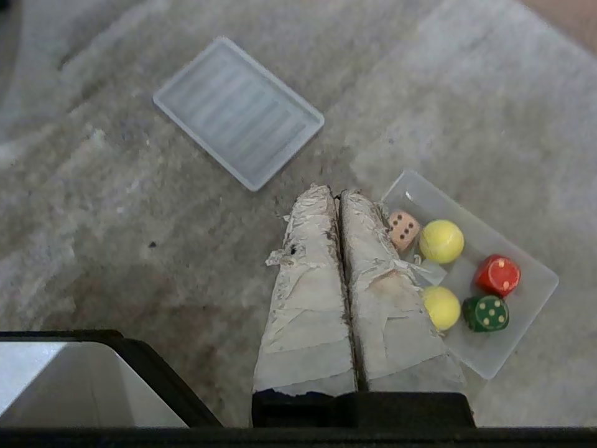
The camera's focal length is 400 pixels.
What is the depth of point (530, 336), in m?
0.600
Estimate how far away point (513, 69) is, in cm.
70.8
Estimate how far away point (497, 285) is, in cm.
56.8
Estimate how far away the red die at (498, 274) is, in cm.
57.9
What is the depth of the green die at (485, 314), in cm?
54.4
